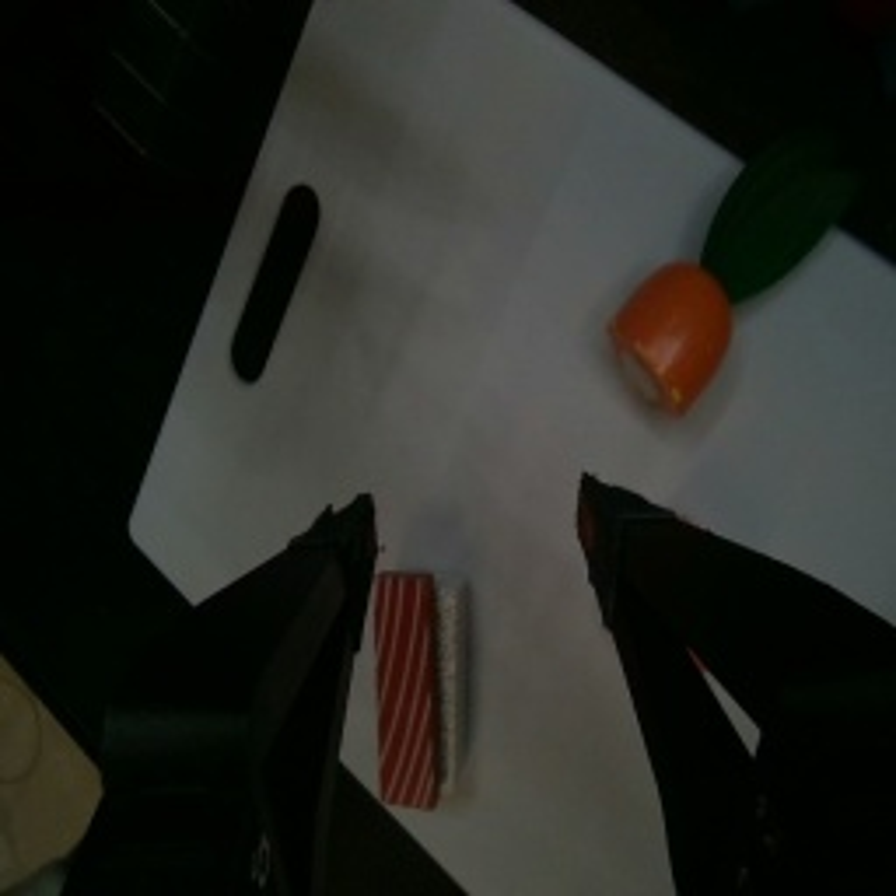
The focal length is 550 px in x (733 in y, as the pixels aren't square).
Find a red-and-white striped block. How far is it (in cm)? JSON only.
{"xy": [407, 603], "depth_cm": 23.5}
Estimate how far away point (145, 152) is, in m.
0.26
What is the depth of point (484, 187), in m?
0.24
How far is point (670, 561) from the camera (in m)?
0.10
